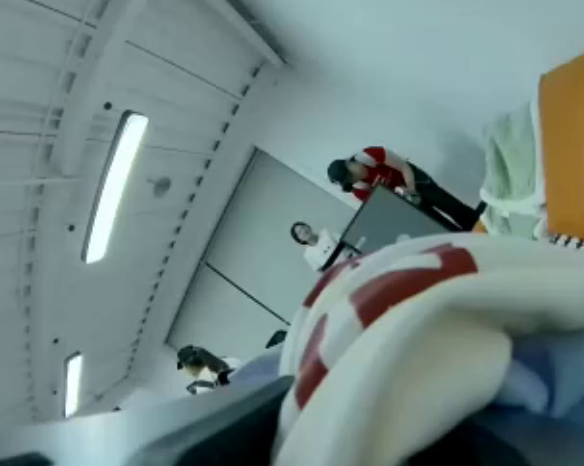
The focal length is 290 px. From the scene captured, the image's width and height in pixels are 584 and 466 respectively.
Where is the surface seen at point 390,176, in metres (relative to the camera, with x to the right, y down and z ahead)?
(0.561, -0.331, 1.571)

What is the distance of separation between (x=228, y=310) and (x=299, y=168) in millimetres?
1448

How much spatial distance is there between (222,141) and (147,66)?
998mm

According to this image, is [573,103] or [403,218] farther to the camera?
[403,218]

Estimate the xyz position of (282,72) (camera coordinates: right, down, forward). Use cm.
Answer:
(-11.0, -138.2, 230.4)

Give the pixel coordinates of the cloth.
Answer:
(486,328)

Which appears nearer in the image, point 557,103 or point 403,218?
point 557,103

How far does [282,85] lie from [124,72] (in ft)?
4.253

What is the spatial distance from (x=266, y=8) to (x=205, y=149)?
1.242m

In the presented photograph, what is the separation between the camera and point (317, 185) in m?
2.341

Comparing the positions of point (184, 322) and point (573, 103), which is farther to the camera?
point (184, 322)

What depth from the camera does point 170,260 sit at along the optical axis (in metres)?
2.673

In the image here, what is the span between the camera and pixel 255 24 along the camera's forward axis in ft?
5.860

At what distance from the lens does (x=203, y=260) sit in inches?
106.84

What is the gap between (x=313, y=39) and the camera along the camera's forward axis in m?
1.574

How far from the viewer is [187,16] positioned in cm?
151.8

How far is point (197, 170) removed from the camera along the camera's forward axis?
246.4cm

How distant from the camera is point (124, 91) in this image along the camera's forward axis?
1.500m
